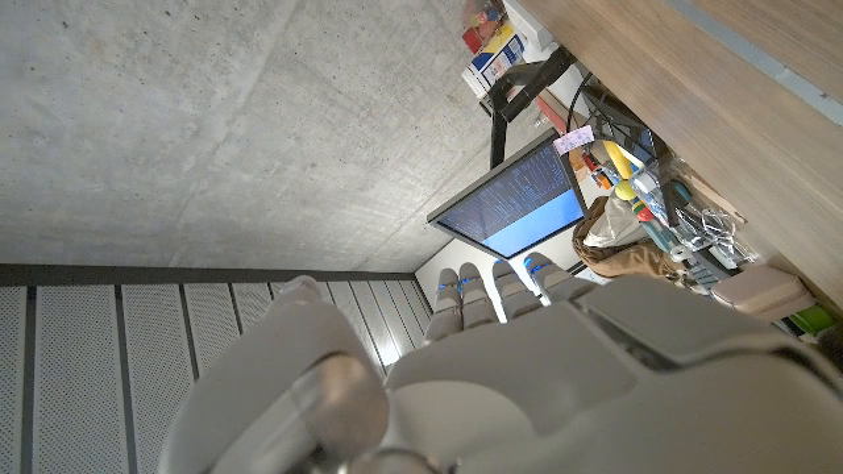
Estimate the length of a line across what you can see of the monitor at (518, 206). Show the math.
Physical size ≈ 36.4 cm
Endpoints: (468, 243), (571, 170)
Size in pixels = √((571 - 468)² + (243 - 170)²) = 126 px
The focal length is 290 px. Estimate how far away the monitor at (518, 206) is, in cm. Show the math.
Depth = focal length × physical size / size in pixels = 290 × 36.4 / 126 = 83.8 cm
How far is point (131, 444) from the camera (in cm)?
94.5
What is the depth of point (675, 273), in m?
1.089
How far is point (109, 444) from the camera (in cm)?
91.3
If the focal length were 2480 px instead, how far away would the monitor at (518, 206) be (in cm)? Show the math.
Depth = focal length × physical size / size in pixels = 2480 × 36.4 / 126 = 716.4 cm
